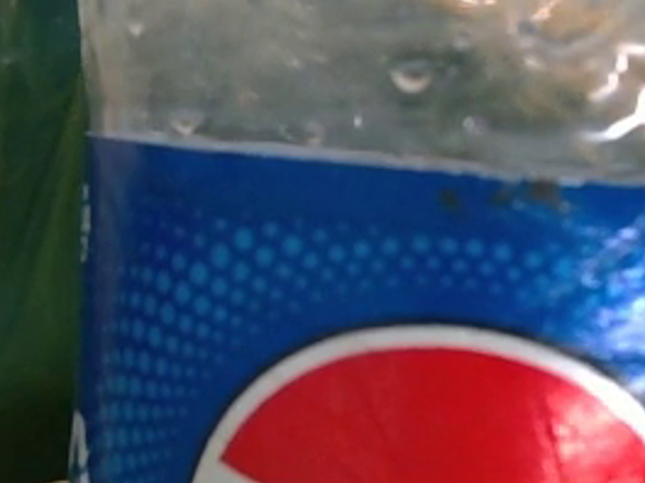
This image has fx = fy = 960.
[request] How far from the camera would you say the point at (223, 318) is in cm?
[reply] 5.6
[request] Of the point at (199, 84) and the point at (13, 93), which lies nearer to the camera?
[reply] point at (199, 84)
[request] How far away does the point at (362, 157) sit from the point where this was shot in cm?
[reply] 5.6
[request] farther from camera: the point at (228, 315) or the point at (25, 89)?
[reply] point at (25, 89)
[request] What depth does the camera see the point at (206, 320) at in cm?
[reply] 5.7
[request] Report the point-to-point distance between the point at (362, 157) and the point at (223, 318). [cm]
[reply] 1.2
